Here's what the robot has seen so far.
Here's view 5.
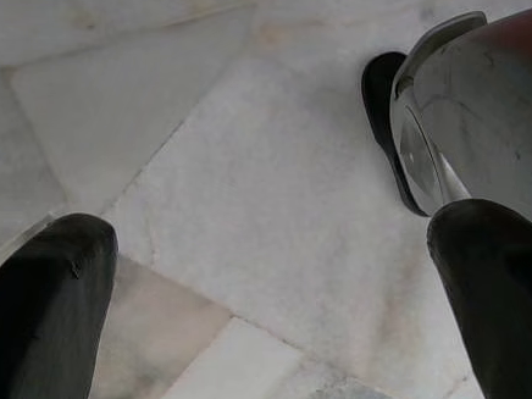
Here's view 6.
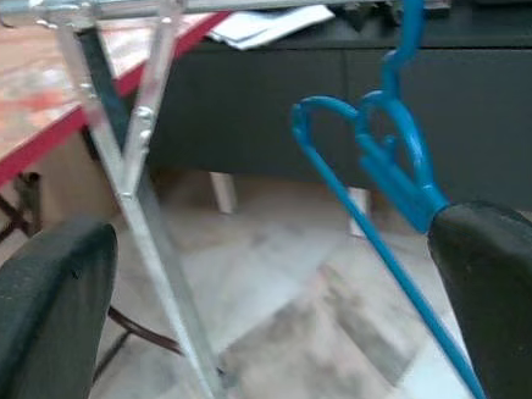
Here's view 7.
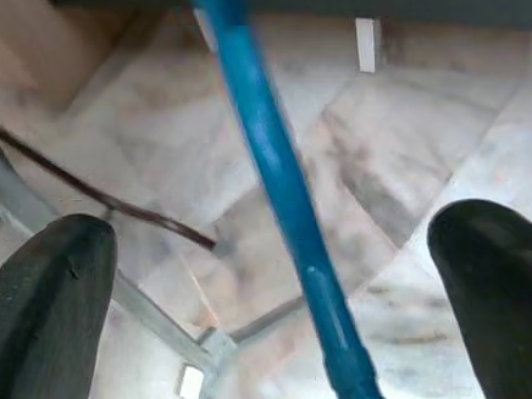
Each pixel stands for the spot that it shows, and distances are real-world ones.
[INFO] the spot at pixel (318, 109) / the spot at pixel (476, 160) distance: 13 inches
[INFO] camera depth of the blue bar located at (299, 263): 4 inches
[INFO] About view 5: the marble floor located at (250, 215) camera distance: 25 inches
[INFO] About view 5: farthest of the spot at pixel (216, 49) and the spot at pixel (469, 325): the spot at pixel (216, 49)
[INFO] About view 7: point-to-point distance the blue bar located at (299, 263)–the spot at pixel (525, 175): 35 inches
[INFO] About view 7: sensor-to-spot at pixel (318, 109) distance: 42 inches
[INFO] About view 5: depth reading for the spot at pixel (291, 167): 24 inches
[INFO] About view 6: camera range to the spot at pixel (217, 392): 22 inches
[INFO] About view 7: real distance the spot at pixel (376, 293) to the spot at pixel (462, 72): 20 inches
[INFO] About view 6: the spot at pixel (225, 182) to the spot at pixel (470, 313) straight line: 51 inches
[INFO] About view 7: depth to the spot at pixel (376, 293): 33 inches
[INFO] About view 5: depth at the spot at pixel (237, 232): 25 inches
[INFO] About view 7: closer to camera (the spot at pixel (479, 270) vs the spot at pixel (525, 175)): the spot at pixel (479, 270)
